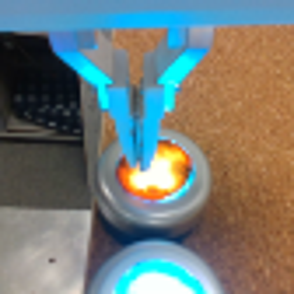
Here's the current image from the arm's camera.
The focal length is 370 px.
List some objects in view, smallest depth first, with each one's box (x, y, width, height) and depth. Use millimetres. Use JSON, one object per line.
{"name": "round silver metal container", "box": [88, 242, 136, 52], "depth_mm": 175}
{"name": "round silver metal container", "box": [98, 130, 112, 108], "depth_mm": 199}

